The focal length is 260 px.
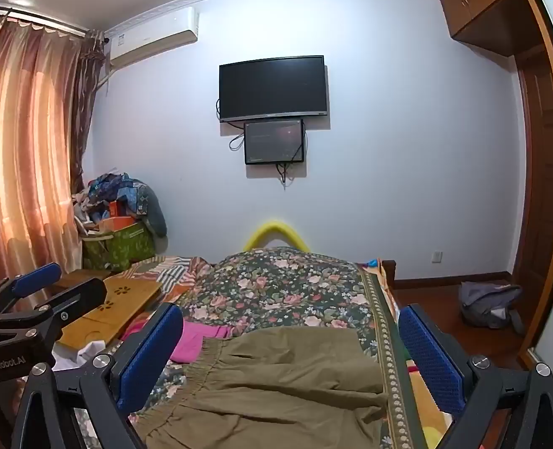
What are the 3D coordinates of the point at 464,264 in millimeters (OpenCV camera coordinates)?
(1555, 315, 1717)

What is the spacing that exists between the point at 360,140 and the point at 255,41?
106.6 centimetres

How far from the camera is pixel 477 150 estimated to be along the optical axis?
149.0 cm

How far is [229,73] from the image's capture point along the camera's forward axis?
1.565 meters

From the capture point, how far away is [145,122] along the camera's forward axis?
1791 mm

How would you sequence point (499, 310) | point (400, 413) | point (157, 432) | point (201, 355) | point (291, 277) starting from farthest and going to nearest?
point (499, 310)
point (291, 277)
point (201, 355)
point (400, 413)
point (157, 432)

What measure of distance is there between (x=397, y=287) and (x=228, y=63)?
212.0 centimetres

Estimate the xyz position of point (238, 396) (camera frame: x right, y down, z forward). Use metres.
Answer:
(-0.069, 0.290, 0.364)

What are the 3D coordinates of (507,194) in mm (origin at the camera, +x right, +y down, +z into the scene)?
(1925, -277, 1511)

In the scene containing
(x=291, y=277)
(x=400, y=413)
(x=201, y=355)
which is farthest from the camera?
(x=291, y=277)

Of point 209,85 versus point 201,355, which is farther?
point 209,85

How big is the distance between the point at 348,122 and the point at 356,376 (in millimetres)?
1594

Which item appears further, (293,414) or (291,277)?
(291,277)

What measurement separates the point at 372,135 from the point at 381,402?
1634mm

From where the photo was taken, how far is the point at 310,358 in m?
0.507

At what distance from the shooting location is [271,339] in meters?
0.560

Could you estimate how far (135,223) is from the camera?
5.761 ft

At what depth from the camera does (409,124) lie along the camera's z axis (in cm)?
154.4

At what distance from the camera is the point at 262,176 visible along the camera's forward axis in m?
1.777

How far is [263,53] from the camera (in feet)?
5.127

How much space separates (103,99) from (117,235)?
4.453 ft

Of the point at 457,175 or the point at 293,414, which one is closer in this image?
the point at 293,414

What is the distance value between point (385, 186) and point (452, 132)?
0.703 meters
